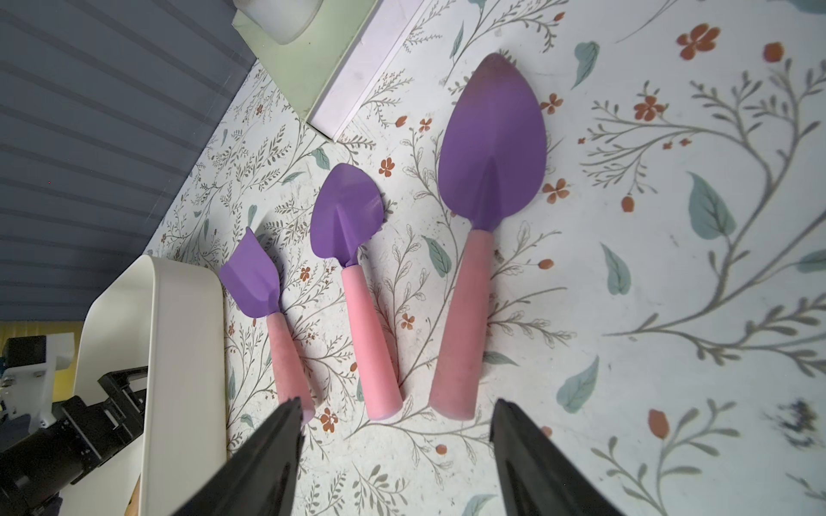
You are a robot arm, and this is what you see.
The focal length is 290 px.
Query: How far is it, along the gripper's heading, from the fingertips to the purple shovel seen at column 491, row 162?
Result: 14.4cm
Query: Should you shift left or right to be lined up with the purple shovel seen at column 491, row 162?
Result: right
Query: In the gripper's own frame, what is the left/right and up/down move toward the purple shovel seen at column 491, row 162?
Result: 6.2cm to the right; 5.1cm up
